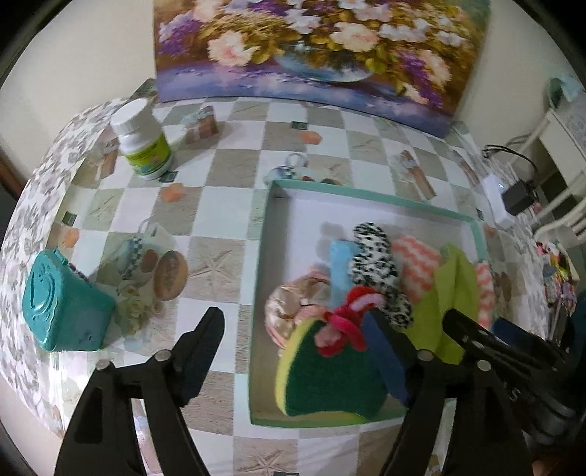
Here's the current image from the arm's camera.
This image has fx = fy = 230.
Between pixel 238,99 and the sponge at 322,380, the one lying at greater depth is pixel 238,99.
The distance between the lens and pixel 485,241 is 11 inches.
Of pixel 256,138 and pixel 255,297, the one nearer the lens is pixel 255,297.
The distance from the camera to pixel 304,131 comes out to 12 inches.
From the viewpoint of this photo, pixel 389,335 is 3 inches away.
